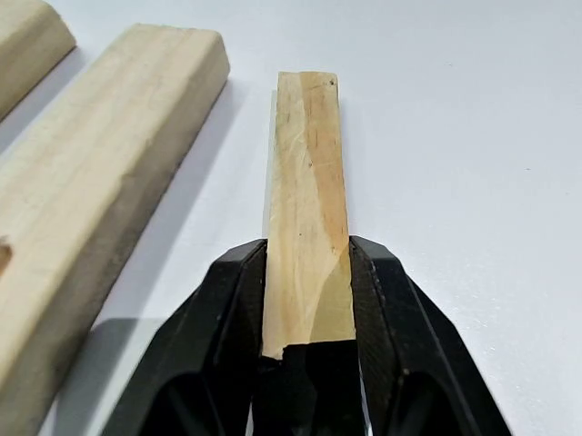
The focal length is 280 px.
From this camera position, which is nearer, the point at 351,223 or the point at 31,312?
the point at 31,312

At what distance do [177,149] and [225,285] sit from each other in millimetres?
87

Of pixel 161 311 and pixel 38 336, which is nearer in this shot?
pixel 38 336

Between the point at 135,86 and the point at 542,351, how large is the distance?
190 mm

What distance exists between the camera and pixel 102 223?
9.2cm

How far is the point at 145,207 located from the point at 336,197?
0.077 m

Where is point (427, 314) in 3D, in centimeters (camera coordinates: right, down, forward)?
(2.9, 1.9, 6.3)

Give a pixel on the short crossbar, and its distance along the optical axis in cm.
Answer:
(308, 163), 11.1 cm

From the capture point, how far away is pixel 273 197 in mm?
105

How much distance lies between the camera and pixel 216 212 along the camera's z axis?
0.120 m

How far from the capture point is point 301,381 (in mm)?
86

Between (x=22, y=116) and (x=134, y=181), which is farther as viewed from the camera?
(x=22, y=116)

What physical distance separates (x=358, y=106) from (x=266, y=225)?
8.6 centimetres

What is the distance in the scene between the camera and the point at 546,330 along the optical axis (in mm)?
97

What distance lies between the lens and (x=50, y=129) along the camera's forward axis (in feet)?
0.358

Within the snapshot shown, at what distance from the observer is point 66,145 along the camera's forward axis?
0.344 feet

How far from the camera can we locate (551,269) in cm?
10.8

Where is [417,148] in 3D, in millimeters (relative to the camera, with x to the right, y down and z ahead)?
(58, -41, 137)
